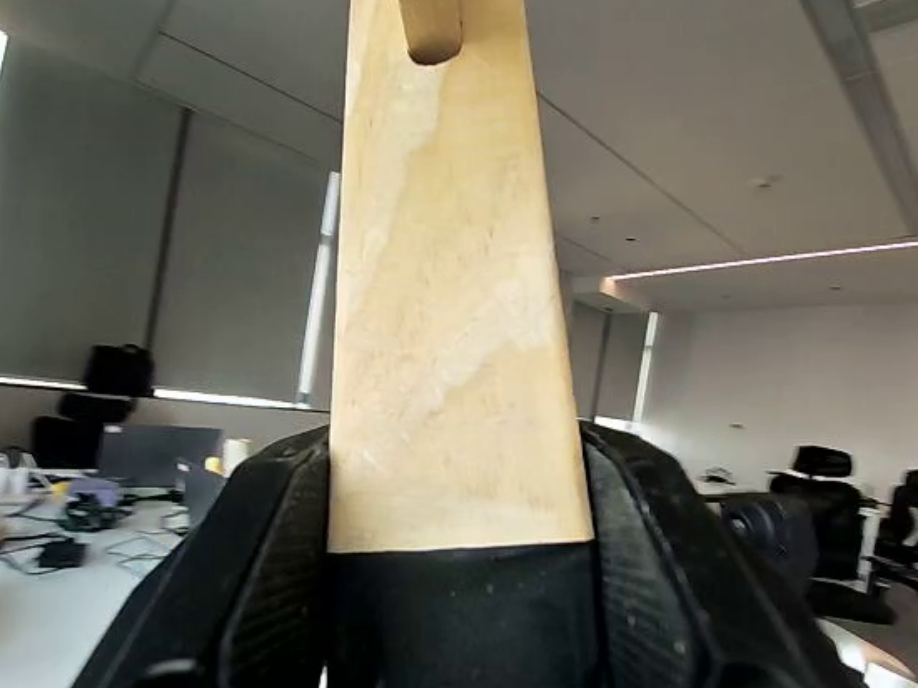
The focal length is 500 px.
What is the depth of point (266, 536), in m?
0.061
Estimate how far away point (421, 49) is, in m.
0.096
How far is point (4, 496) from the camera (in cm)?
122.4
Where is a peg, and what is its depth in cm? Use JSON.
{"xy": [429, 9], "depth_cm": 9.5}
